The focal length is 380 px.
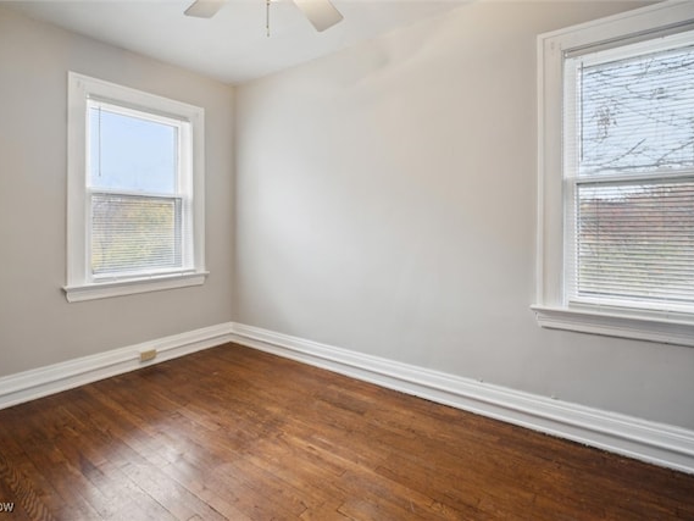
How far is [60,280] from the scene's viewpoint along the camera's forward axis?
2686 mm

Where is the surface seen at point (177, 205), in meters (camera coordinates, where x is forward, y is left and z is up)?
(3.46, 1.57, 0.51)

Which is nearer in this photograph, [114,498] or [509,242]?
[114,498]

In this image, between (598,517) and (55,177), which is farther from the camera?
(55,177)

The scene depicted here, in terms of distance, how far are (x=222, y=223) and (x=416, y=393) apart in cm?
246

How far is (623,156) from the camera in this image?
204 cm

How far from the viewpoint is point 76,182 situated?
2.73m

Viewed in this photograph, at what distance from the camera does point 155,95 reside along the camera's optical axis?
3.17 metres

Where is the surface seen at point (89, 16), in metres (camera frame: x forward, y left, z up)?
(2.49, 1.73, 1.64)

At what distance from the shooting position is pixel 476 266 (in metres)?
2.48

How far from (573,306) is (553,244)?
367 millimetres

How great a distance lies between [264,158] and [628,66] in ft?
9.08

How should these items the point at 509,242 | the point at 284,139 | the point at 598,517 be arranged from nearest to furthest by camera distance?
the point at 598,517 → the point at 509,242 → the point at 284,139

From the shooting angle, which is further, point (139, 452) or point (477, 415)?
point (477, 415)

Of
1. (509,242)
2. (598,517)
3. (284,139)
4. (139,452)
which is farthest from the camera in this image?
(284,139)

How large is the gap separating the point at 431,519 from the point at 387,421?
80 cm

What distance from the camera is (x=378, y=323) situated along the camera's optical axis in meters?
2.93

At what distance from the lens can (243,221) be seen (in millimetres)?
3823

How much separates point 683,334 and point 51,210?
387cm

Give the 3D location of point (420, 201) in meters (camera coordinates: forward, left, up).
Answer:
(2.68, -0.51, 0.41)

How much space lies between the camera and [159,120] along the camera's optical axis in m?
3.26

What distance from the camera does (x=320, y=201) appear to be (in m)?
3.22

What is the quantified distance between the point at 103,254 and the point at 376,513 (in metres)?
2.68
